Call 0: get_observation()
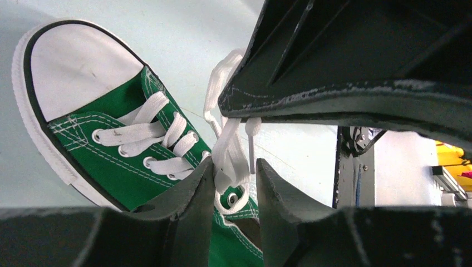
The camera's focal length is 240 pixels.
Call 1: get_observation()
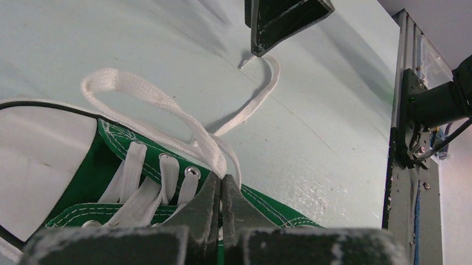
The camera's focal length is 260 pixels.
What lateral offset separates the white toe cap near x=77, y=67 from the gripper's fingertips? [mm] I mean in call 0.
left 94

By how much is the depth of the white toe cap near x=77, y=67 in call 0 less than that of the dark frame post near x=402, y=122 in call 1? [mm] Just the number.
274

